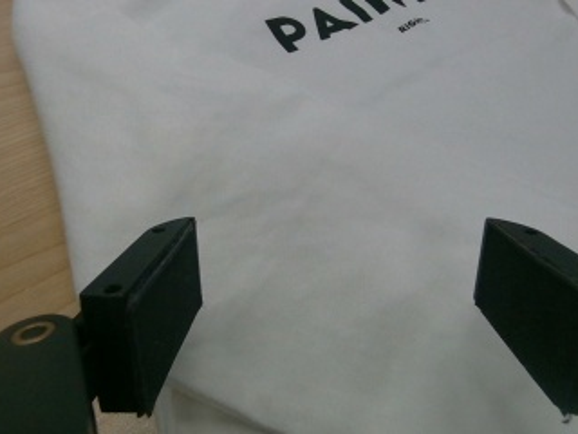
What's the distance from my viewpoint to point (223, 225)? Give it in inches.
Point (223, 225) appears at a camera distance of 5.6 inches.
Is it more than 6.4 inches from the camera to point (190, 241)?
No.
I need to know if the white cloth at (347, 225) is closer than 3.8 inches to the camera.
No.
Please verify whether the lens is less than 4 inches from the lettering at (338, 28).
No.
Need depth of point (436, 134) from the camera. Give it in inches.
From the lens, point (436, 134) is about 6.5 inches away.
